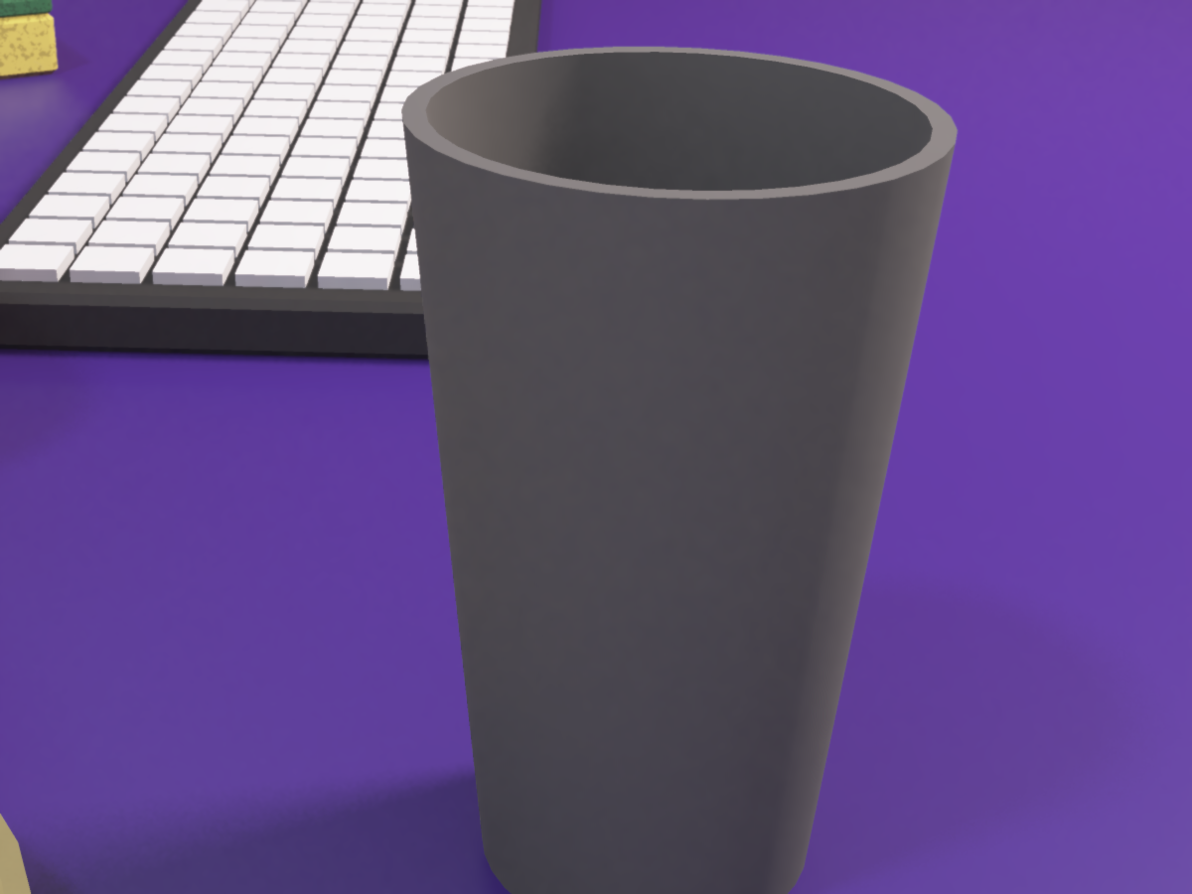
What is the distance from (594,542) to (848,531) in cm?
3.4

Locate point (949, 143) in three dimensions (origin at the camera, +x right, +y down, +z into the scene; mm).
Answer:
(42, -36, 233)

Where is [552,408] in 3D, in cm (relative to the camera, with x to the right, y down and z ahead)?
(-0.5, -0.4, 22.8)

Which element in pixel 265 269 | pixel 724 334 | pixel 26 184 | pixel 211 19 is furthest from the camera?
pixel 211 19

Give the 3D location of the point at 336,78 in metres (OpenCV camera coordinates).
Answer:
(-0.081, -0.115, 0.609)

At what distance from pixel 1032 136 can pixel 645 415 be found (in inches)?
17.39

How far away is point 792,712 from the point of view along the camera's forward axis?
25.5 cm

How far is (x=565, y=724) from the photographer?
0.25 metres

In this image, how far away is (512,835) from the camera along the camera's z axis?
269mm

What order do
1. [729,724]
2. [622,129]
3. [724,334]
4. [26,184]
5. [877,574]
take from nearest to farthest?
1. [724,334]
2. [729,724]
3. [622,129]
4. [877,574]
5. [26,184]

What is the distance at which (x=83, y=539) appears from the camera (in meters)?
0.37

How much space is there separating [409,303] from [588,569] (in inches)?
8.51

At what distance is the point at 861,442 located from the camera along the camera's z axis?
0.24m

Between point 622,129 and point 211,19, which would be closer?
point 622,129

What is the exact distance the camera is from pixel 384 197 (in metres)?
0.50

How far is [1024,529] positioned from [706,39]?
40.2 centimetres

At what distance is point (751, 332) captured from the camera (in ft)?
0.72

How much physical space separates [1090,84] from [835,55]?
93 millimetres

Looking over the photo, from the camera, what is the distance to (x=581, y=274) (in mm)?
218

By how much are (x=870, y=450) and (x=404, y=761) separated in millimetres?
102

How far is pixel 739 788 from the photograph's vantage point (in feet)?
0.84

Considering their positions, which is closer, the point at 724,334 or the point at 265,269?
the point at 724,334
